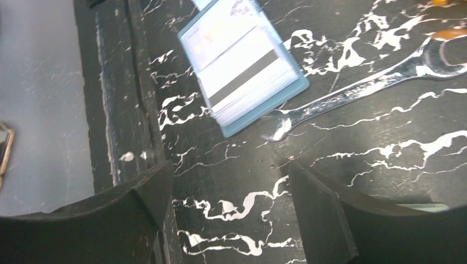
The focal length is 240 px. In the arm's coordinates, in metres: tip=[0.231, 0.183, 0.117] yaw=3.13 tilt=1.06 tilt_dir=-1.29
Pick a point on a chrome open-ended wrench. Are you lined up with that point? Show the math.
Chrome open-ended wrench: pixel (425, 64)
Where the gripper would land if lowered straight down: (277, 163)
Offset right in the image ~ 0.127 m
Offset up in the image ~ 0.079 m
Image right, in the arm's axes = (cos(yaw), sin(yaw)) = (cos(3.13), sin(3.13)) = (-1.000, 0.012)
Image up, in the arm's axes = (-sin(yaw), cos(yaw)) = (-0.012, -1.000)
Move = offset right * image right + offset up * image up = 0.127 * (-1.000, 0.012) + 0.079 * (-0.012, -1.000) = (-0.128, -0.077) m
Goal = tip + move = (0.231, 0.183) + (-0.128, -0.077) = (0.103, 0.106) m
Distance to move = sqrt((-0.128)**2 + (-0.077)**2) = 0.149 m
Lined up (within 0.02 m)? 0.149 >= 0.02, so no
